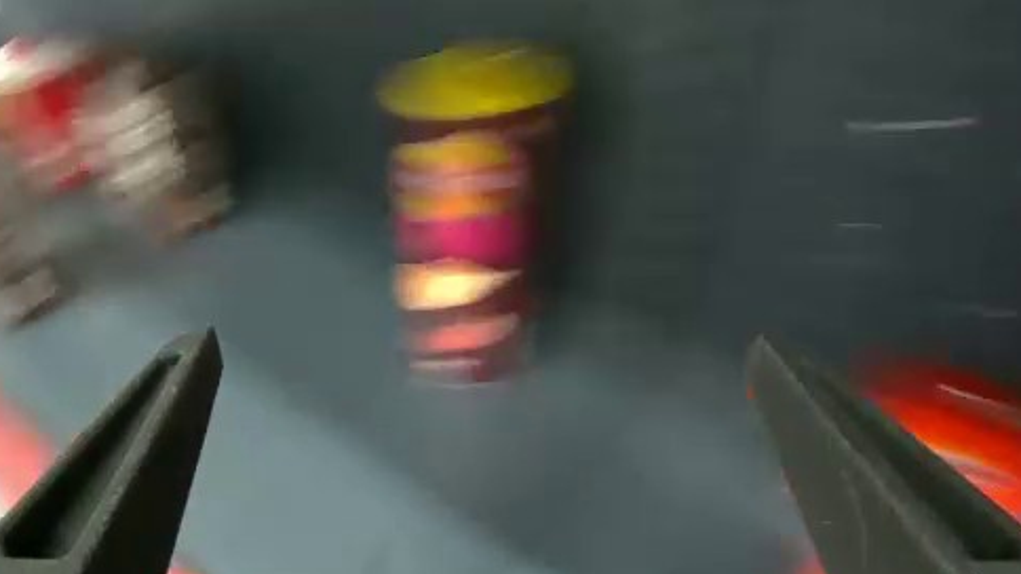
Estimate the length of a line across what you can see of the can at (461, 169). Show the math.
Actual size ~ 22.6 cm
Edge pixels: (428, 377), (481, 46)
Size in pixels = sqrt((481 - 428)**2 + (377 - 46)**2) = 335 px
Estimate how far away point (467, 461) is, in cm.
45.1
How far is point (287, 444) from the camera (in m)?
0.464
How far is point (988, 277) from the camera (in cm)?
35.4
